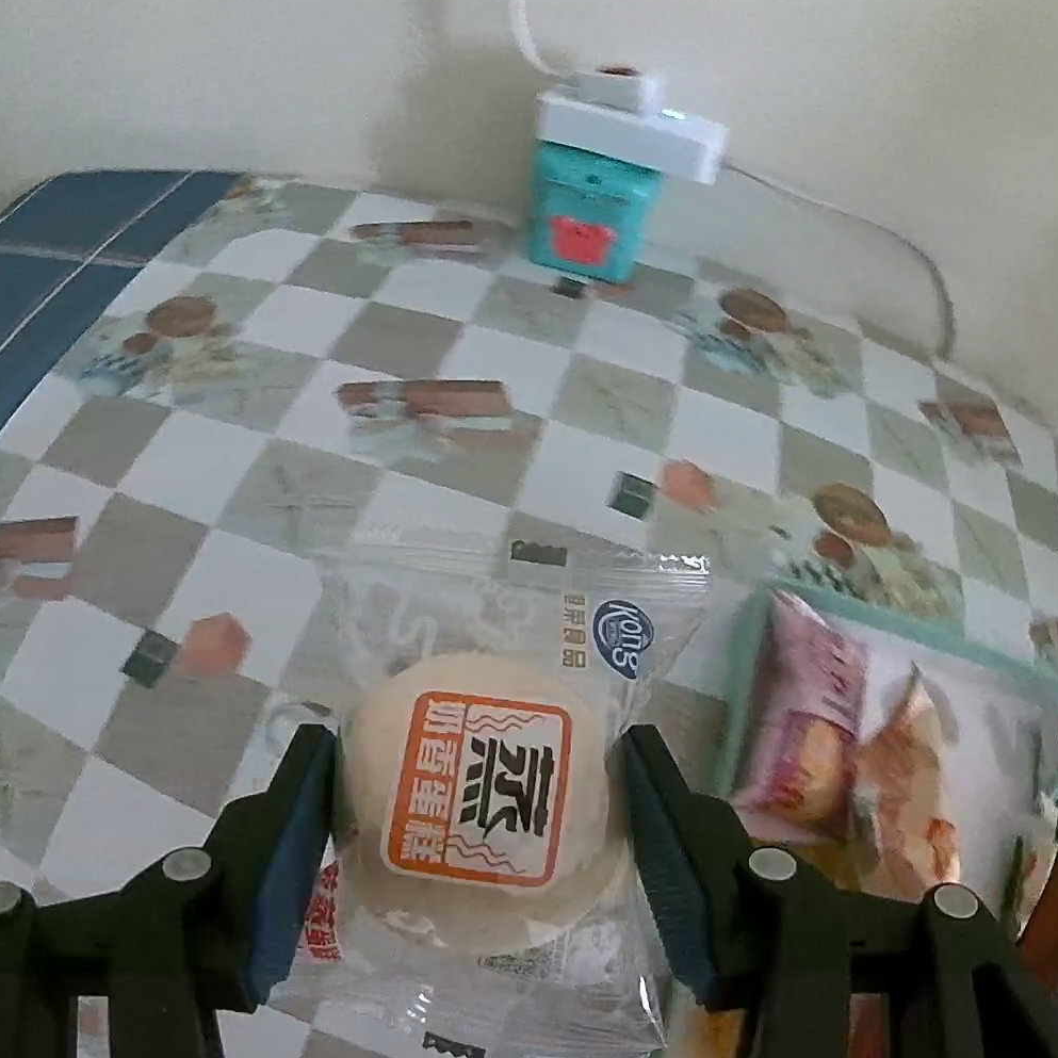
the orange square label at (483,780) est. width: 0.025 meters
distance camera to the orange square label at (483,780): 0.093 meters
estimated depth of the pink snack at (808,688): 0.231 meters
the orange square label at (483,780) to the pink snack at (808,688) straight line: 0.190 meters
